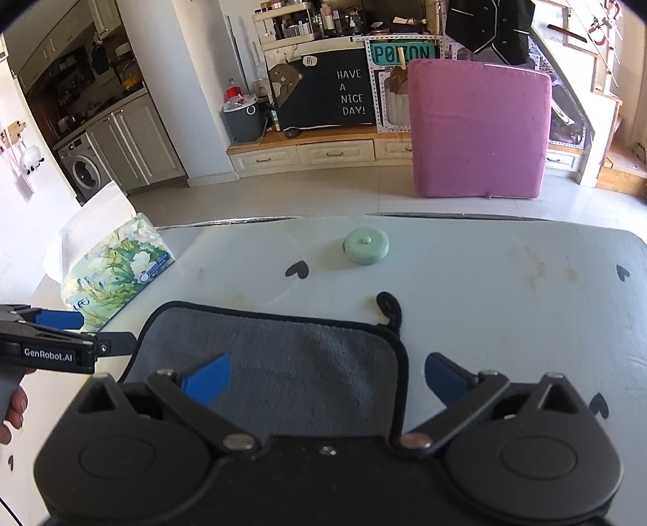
Question: From the camera's point of view, is the green round case at (366, 245) or point (531, 346) farther away? Answer in a sentence.
Answer: The green round case at (366, 245), it's more distant.

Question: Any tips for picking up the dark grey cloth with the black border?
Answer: Grip it by the black loop at its corner and lift slowly so it doesn't fold up.

Question: In this picture, how far from the camera is point (356, 334)? Tell me briefly.
Answer: Estimated at 26.6 centimeters.

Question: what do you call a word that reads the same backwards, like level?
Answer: A palindrome

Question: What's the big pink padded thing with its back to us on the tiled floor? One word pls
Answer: Chair

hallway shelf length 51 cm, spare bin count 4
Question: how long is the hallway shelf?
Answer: The hallway shelf is 51 cm long.

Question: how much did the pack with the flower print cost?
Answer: I can't tell its cost, since no price is visible in the photo.

